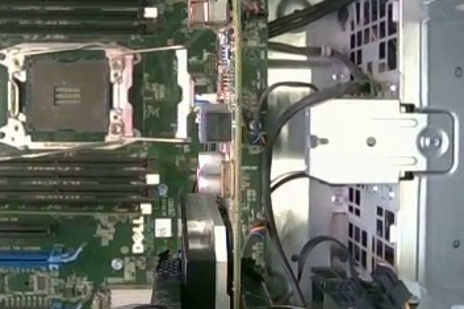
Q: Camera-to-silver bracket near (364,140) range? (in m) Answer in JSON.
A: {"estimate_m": 0.298}
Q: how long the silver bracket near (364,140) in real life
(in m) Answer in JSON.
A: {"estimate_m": 0.083}
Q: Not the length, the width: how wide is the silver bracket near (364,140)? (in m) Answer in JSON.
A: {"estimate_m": 0.048}
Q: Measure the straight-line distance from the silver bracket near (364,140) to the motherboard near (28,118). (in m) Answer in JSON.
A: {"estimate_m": 0.227}
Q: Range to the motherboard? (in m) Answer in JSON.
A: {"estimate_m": 0.368}
